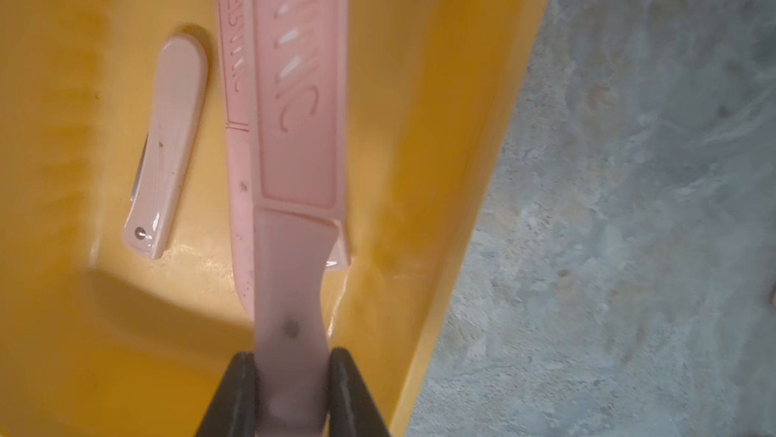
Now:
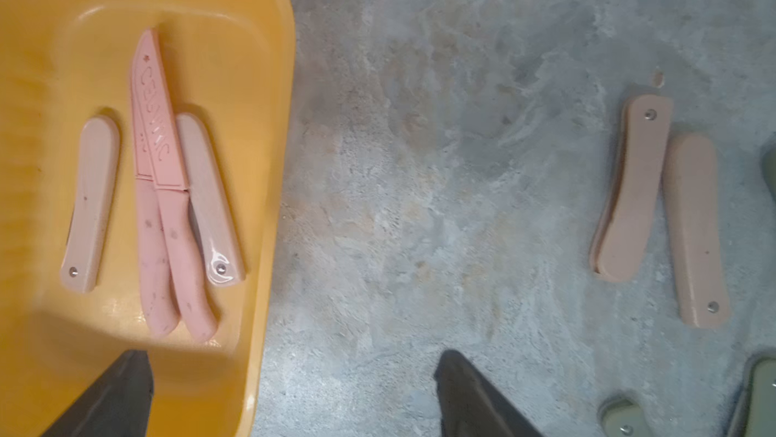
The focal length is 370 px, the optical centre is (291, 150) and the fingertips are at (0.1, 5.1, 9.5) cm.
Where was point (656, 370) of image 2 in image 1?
out of view
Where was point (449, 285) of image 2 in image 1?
[593, 301]
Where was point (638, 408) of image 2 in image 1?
out of view
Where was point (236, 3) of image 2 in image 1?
out of view
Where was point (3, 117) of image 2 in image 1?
[56, 21]
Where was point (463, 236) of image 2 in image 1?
[625, 248]
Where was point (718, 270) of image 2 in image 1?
out of view
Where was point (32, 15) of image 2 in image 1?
out of view
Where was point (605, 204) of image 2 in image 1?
out of view
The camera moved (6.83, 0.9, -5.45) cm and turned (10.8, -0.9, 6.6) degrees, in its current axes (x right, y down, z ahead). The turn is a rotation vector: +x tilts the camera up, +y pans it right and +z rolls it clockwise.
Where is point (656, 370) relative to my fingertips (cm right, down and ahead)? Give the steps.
In image 1: out of view, so can't triangulate
Estimated depth ~ 21.3 cm
Right of the camera ~ 21.1 cm
Down from the camera ~ 11.8 cm
Offset = (right, down, depth) - fingertips = (21.1, 11.8, 21.3) - (0.1, 5.1, 9.5) = (21.0, 6.7, 11.8) cm
Between the fingers? no
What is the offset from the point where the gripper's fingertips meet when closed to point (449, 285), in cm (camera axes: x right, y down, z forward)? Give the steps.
In image 1: (593, 301)
Lens distortion: small
Corrected for the turn = (593, 301) rotated by (-10.8, 0.9, -6.6) degrees = (653, 351)
Parallax in x = 653 - 449 = 204 px
Pixels from centre = 653 - 291 = 362 px
Depth = (focal length * move right - pixels from centre * move ahead) / parallax = (370 * 6.83 - 362 * (-5.45)) / 204 = (2527.1 - (-1972.9)) / 204 = 4500 / 204 = 22.1 cm
Right of the camera ~ 9.5 cm
Down from the camera ~ 7.5 cm
Offset = (right, down, depth) - fingertips = (9.5, 7.5, 22.1) - (0.1, 5.1, 9.5) = (9.4, 2.4, 12.6) cm
Between the fingers? no
